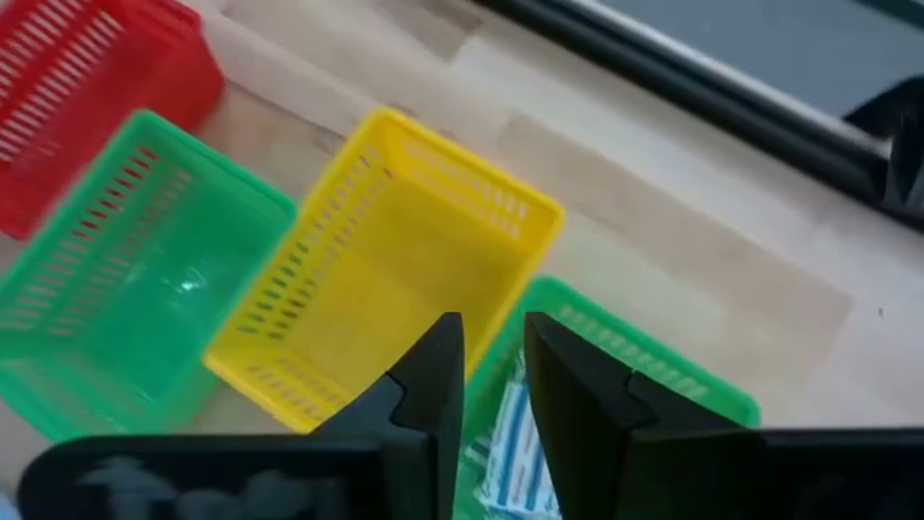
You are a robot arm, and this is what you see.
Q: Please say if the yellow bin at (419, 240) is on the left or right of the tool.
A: left
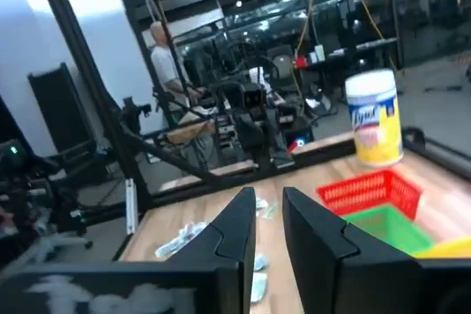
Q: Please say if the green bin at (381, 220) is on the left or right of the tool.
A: right
